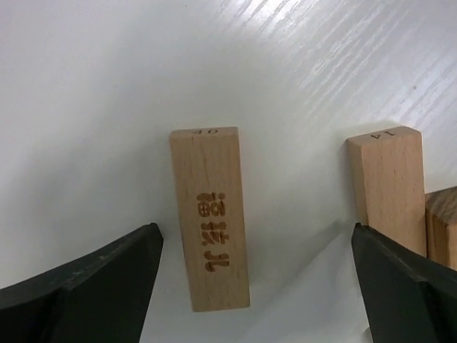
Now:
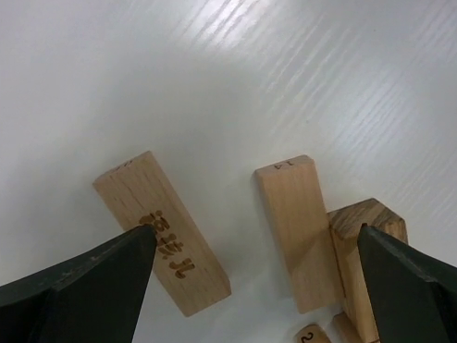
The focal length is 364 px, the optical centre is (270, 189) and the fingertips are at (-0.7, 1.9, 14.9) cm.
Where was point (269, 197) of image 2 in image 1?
[364, 170]
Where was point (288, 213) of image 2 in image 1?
[382, 190]
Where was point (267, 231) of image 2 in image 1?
[353, 210]
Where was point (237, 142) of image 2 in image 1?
[332, 105]
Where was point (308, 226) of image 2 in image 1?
[402, 207]
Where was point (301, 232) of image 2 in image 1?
[392, 214]
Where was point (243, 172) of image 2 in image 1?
[335, 140]
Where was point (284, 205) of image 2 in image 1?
[379, 181]
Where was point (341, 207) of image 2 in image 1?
[438, 190]
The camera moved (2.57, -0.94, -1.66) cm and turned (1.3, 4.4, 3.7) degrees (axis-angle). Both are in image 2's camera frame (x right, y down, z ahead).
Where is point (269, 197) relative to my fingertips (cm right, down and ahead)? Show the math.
In image 1: (364, 170)
Lens distortion: small
With the camera's turn undone = (364, 170) rotated by (-1.3, -4.4, -3.7) degrees = (334, 173)
Disparity in x = 334 - 269 = 65 px
Pixels from centre = 334 - 270 = 64 px
Depth = (focal length · move right - pixels from centre · move ahead) / disparity = (364 · 2.57 - 64 · (-1.66)) / 65 = (935.48 - (-106.24)) / 65 = 1041.72 / 65 = 16.0 cm
Right of the camera = (x - centre x) · depth / focal length = (269 - 270) · 16.0 / 364 = 0.0 cm
Down from the camera = (y - centre y) · depth / focal length = (197 - 189) · 16.0 / 364 = 0.4 cm
From the fingertips = (right, down, depth) - fingertips = (0.0, 0.4, 16.0) - (-0.7, 1.9, 14.9) = (0.7, -1.5, 1.1) cm
If I closed now, would that point be between the fingertips? no
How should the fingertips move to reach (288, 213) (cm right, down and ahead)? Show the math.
In image 1: (382, 190)
Lens distortion: small
With the camera's turn undone = (382, 190) rotated by (-1.3, -4.4, -3.7) degrees = (352, 192)
Disparity in x = 352 - 288 = 64 px
Pixels from centre = 352 - 270 = 82 px
Depth = (focal length · move right - pixels from centre · move ahead) / disparity = (364 · 2.57 - 82 · (-1.66)) / 64 = (935.48 - (-136.12)) / 64 = 1071.6 / 64 = 16.7 cm
Right of the camera = (x - centre x) · depth / focal length = (288 - 270) · 16.7 / 364 = 0.8 cm
Down from the camera = (y - centre y) · depth / focal length = (213 - 189) · 16.7 / 364 = 1.1 cm
From the fingertips = (right, down, depth) - fingertips = (0.8, 1.1, 16.7) - (-0.7, 1.9, 14.9) = (1.5, -0.8, 1.8) cm
If I closed now, would that point be between the fingertips? no
